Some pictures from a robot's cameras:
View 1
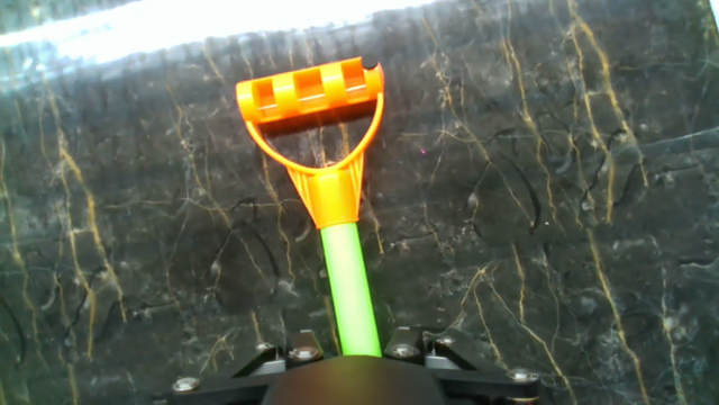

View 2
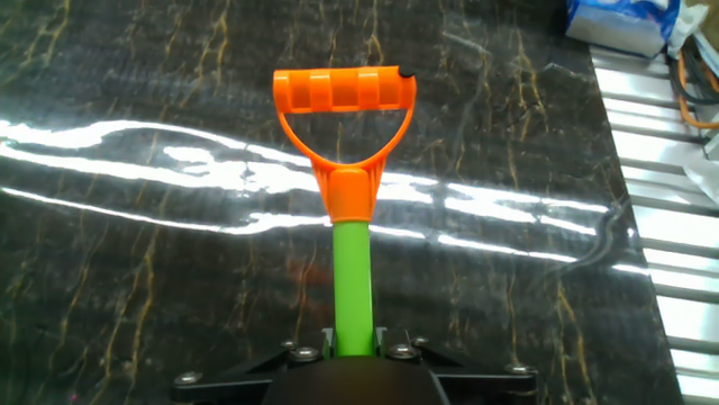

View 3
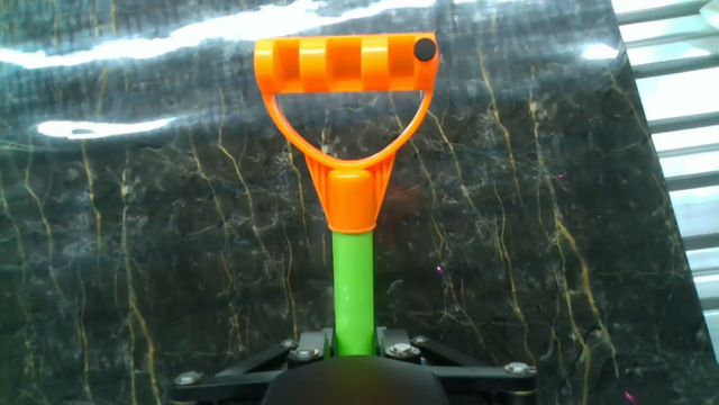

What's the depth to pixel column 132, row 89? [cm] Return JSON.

{"value_cm": 37.8}

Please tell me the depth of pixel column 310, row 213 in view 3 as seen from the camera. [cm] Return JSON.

{"value_cm": 35.2}

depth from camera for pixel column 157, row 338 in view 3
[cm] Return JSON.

{"value_cm": 34.7}

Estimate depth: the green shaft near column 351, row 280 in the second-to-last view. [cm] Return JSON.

{"value_cm": 16.9}

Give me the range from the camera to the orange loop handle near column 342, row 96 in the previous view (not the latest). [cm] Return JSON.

{"value_cm": 18.8}

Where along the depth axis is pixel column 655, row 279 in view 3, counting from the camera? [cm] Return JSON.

{"value_cm": 32.7}

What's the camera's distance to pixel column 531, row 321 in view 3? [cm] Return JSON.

{"value_cm": 32.9}

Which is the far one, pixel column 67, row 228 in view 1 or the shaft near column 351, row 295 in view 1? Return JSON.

{"value": "pixel column 67, row 228 in view 1"}

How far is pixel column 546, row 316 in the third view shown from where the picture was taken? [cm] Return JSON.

{"value_cm": 32.8}

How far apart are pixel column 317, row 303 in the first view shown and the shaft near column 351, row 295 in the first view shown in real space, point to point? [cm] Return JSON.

{"value_cm": 5.9}

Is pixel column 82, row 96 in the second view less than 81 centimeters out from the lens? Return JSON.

{"value": true}

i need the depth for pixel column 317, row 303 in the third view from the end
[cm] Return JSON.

{"value_cm": 27.7}

